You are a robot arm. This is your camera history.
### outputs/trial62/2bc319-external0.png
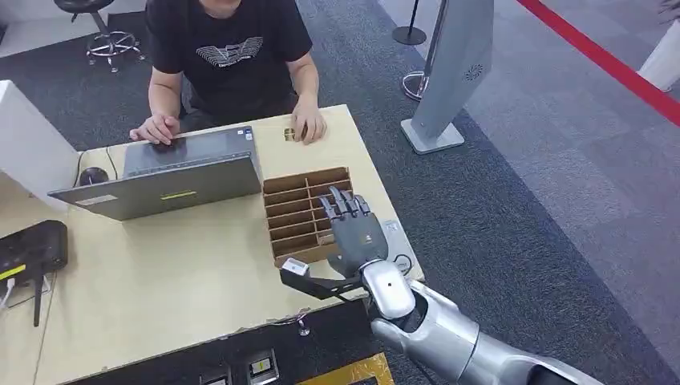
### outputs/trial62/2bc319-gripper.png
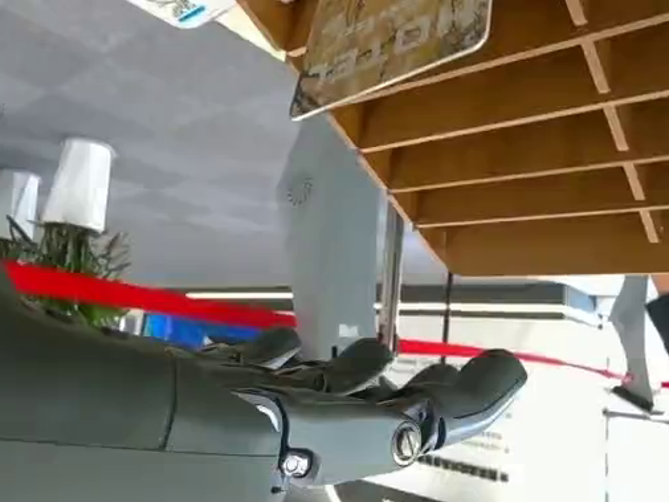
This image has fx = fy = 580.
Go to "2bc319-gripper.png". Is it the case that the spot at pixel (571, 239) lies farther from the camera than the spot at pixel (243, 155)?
nope
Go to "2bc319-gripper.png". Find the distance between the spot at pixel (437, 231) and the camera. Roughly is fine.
29 centimeters
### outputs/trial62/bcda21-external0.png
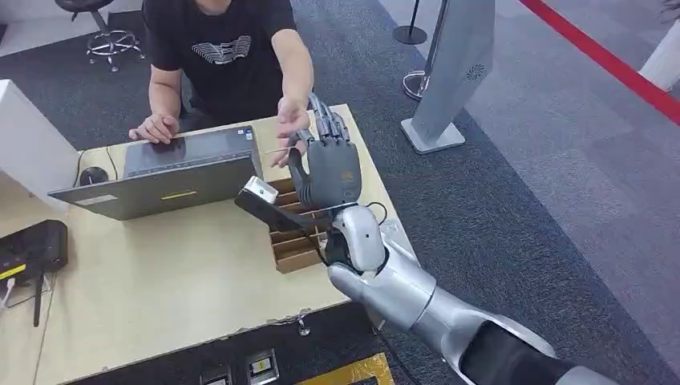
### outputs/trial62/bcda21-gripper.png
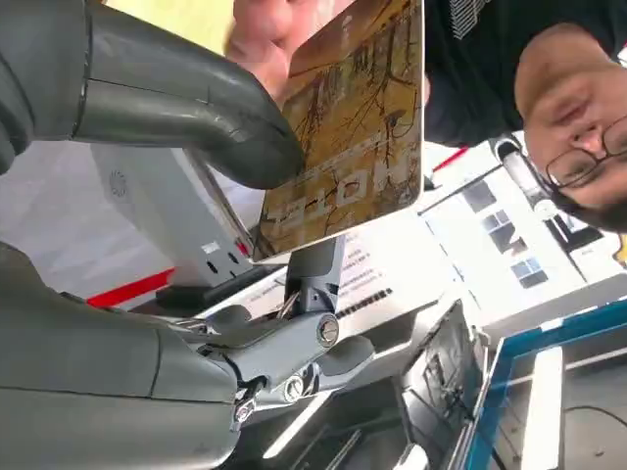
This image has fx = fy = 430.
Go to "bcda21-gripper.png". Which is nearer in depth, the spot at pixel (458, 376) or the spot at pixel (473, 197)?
the spot at pixel (458, 376)
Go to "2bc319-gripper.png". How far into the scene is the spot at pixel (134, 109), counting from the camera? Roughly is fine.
243 centimeters
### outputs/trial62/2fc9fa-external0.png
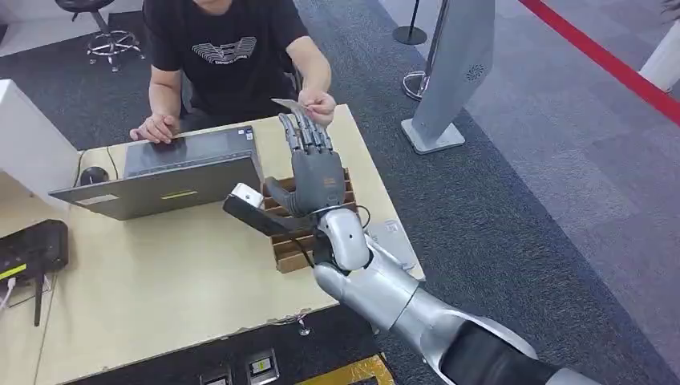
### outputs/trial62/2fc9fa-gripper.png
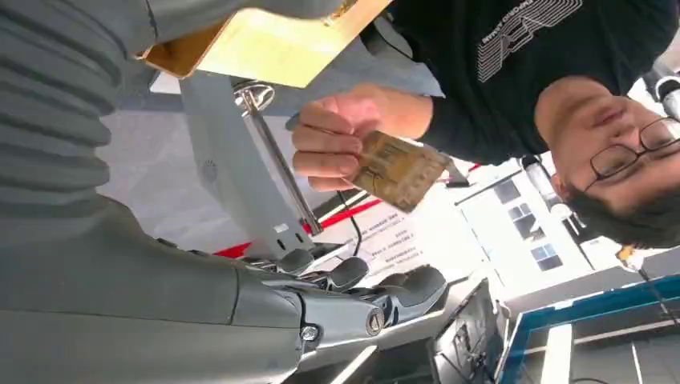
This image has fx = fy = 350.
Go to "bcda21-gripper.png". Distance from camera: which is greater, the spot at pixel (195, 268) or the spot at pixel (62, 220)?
the spot at pixel (62, 220)
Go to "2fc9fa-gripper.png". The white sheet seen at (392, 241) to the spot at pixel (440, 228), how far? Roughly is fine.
83 centimeters
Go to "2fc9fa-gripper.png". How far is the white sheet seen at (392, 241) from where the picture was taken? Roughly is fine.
604 centimeters
